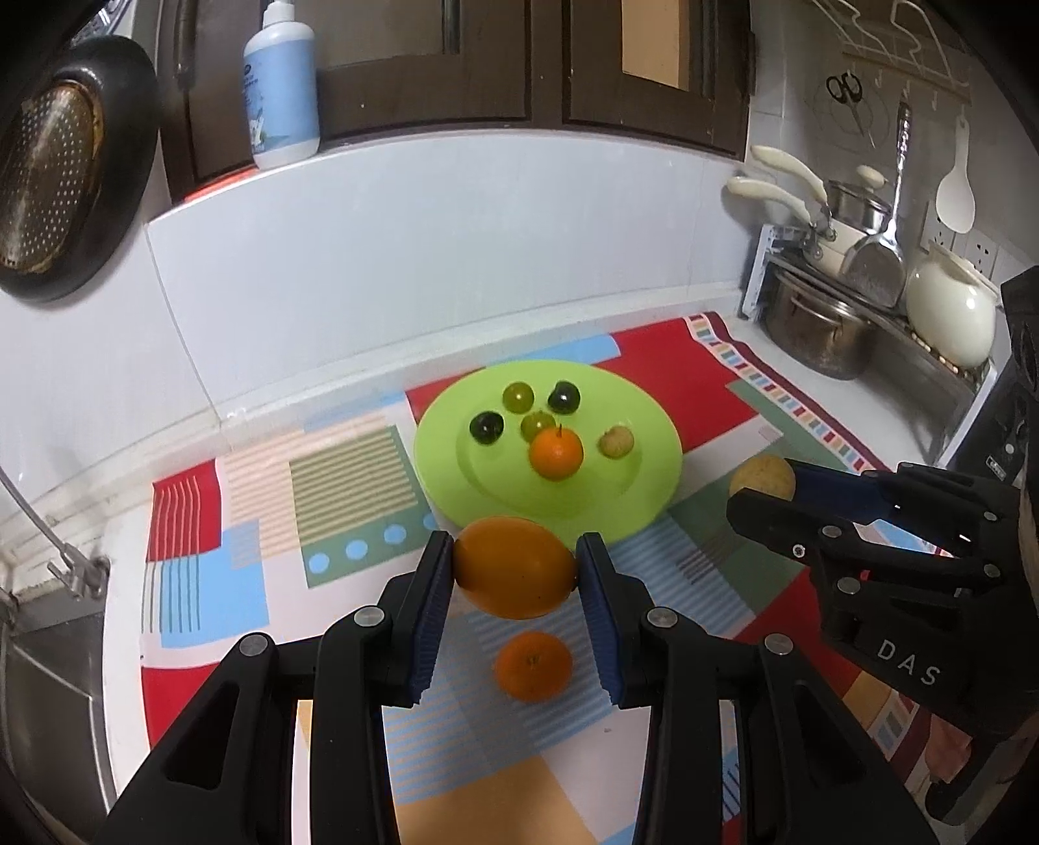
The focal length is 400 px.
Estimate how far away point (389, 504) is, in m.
0.291
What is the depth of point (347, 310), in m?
0.310
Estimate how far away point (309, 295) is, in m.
0.284
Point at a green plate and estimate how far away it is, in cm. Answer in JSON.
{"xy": [643, 494], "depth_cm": 28.0}
